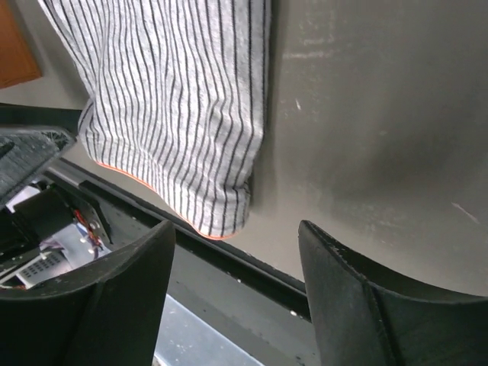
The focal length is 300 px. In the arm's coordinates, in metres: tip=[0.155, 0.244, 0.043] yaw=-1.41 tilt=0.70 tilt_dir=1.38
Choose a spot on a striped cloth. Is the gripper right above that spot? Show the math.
Striped cloth: pixel (171, 70)
Going straight down, the gripper lands at: (273, 193)
Offset right in the picture ~ -0.066 m
Offset up in the picture ~ 0.057 m
Picture right, in the arm's axes = (cos(yaw), sin(yaw)) = (cos(-1.41), sin(-1.41)) = (0.160, -0.987)
Picture up, in the arm's axes = (-sin(yaw), cos(yaw)) = (0.987, 0.160)
Move = offset right * picture right + offset up * picture up = -0.066 * (0.160, -0.987) + 0.057 * (0.987, 0.160) = (0.046, 0.074) m
Target = tip + move = (0.155, 0.244) + (0.046, 0.074) = (0.201, 0.318) m
Length of the move = sqrt(0.046**2 + 0.074**2) = 0.087 m
Lined up (within 0.02 m)? 0.087 >= 0.02, so no
